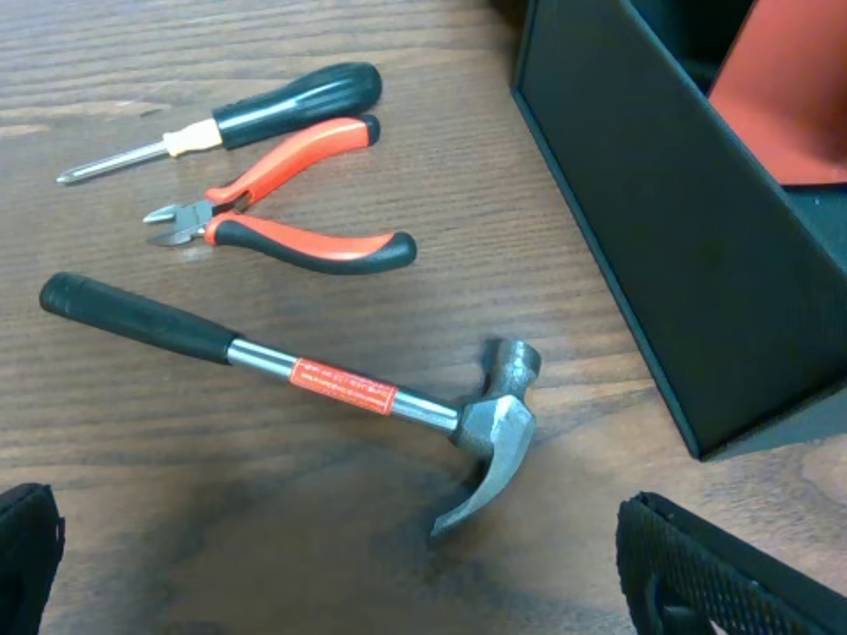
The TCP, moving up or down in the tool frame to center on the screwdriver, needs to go 5.0 cm up.
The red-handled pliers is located 15.8 cm from the end effector's fingertips.
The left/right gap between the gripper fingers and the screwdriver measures 0.5 cm to the left.
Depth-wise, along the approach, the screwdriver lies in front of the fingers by 19.8 cm.
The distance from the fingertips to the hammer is 8.9 cm.
